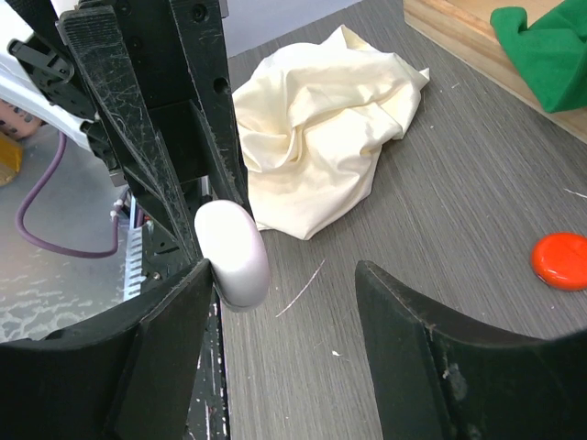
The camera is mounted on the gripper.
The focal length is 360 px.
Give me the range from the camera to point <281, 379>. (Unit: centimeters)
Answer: approximately 34.2 cm
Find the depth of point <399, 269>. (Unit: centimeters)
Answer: approximately 35.4 cm
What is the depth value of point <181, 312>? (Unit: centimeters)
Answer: approximately 10.7 cm
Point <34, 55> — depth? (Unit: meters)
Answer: approximately 0.266 m
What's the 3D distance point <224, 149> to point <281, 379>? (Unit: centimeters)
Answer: approximately 25.3 cm
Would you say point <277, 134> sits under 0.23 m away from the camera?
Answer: no
